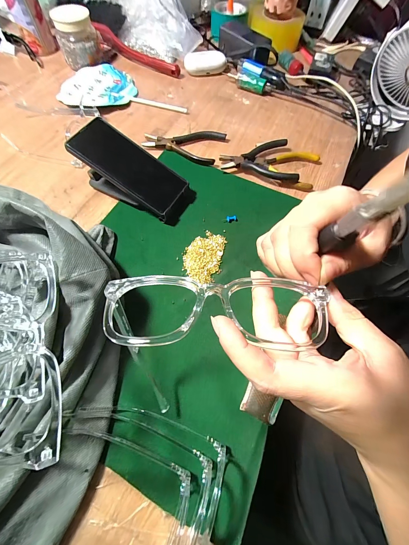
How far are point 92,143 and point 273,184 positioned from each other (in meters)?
0.28

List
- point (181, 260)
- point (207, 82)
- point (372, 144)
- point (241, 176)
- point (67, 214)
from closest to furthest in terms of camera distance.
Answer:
point (181, 260) < point (67, 214) < point (241, 176) < point (372, 144) < point (207, 82)

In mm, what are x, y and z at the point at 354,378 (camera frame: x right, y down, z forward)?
(72, 52, 115)

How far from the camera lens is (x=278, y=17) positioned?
0.54 m

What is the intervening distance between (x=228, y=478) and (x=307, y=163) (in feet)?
1.52

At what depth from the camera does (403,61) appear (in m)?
0.41

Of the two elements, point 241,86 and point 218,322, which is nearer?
point 218,322

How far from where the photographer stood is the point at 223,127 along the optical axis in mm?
455

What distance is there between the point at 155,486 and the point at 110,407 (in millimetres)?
85

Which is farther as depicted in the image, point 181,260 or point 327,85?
point 327,85

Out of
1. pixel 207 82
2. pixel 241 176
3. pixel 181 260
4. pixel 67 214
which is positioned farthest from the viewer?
pixel 207 82

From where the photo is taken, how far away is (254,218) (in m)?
0.36

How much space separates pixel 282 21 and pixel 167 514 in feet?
2.91

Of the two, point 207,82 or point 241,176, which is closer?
point 241,176

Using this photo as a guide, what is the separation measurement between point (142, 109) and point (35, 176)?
0.24 meters

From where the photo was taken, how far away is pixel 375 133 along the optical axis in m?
0.47

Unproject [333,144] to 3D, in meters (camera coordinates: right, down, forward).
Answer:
(0.246, -0.243, 0.453)

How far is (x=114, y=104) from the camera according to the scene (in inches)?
18.50

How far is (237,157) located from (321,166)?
0.509 ft

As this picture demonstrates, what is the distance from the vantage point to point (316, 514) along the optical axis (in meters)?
0.31

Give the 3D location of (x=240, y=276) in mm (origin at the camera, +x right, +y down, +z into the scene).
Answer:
(49, 5, 323)

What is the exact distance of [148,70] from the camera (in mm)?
548

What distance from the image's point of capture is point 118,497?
22.6 centimetres
